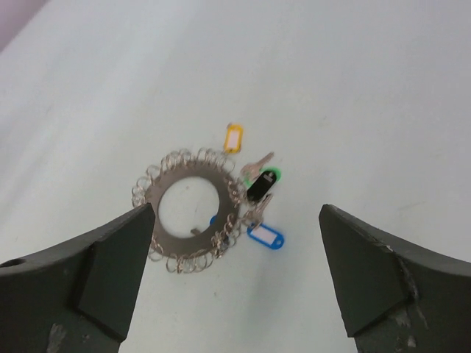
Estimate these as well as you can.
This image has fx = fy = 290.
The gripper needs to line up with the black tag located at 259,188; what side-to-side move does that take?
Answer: That's 2.8cm to the right.
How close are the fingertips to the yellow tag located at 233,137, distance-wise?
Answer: Distance is 29.1cm.
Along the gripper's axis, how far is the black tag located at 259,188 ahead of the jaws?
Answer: 14.9cm or so.
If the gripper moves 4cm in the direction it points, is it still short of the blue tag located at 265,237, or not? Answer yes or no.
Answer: Yes.
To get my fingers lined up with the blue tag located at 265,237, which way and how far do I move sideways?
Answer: Roughly 3.4cm to the right for the blue tag located at 265,237.
